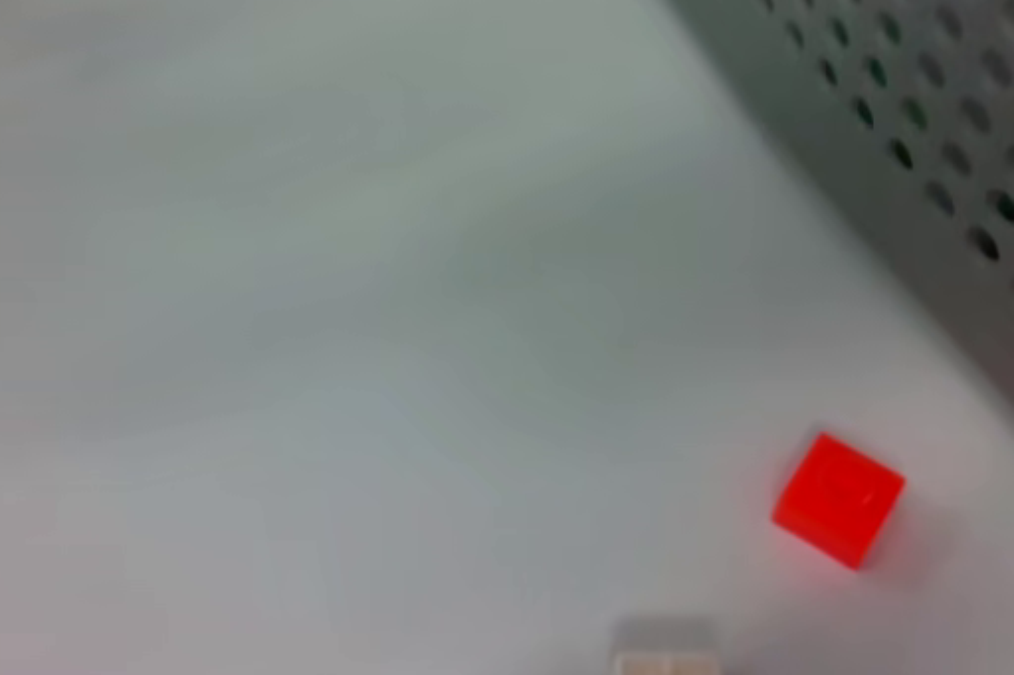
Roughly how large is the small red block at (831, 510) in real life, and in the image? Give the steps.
Physical span ≈ 1.7 cm
Edges: (814, 542), (863, 454)
Apparent span = √((863 - 814)² + (542 - 454)²) = 101 px
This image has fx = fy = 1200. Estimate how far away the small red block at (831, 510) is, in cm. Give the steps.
Distance from the camera = focal length × physical span / apparent span = 1200 × 1.7 / 101 = 20.2 cm
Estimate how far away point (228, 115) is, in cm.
27.6
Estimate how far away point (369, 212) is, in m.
0.26
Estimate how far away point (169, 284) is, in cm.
25.2
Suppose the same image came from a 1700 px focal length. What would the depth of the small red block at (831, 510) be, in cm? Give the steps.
Distance from the camera = focal length × physical span / apparent span = 1700 × 1.7 / 101 = 28.6 cm
